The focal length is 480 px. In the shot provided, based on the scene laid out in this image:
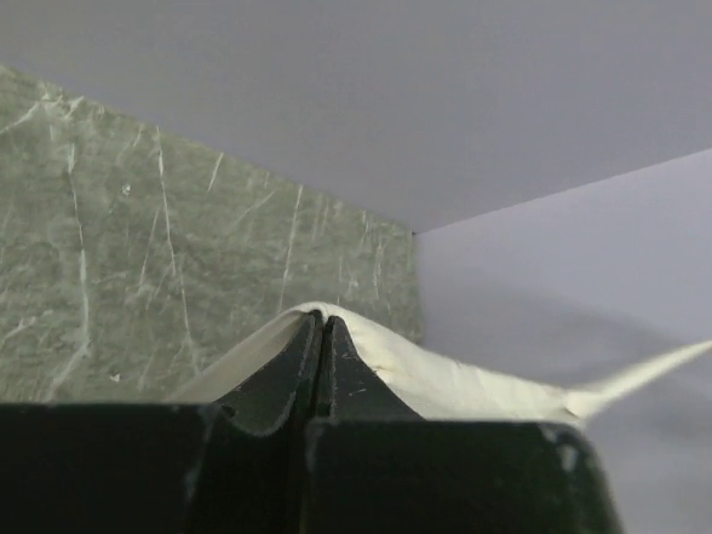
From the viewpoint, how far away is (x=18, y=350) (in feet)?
1.297

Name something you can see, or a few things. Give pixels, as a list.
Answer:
- cream cloth (469, 382)

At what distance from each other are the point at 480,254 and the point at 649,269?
28.6 cm

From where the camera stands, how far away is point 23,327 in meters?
0.402

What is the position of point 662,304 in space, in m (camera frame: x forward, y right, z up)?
(0.732, 0.472, -0.058)

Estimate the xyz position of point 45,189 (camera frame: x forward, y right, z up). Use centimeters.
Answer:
(44.0, -29.5, 7.4)

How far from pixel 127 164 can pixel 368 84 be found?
278 mm

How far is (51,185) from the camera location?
445 mm

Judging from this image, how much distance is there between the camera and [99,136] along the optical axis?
1.619 feet

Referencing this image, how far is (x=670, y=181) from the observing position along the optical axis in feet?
2.471

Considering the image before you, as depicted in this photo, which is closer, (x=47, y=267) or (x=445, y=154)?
(x=47, y=267)

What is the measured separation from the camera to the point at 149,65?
0.461 meters

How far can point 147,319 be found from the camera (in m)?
0.494

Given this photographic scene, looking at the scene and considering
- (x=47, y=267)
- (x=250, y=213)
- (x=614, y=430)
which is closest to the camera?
(x=47, y=267)

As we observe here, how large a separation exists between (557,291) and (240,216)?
55.5 cm

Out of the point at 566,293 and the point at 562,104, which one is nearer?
the point at 562,104

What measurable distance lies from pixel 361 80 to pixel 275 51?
10.1 cm

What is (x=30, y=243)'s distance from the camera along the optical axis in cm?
42.0
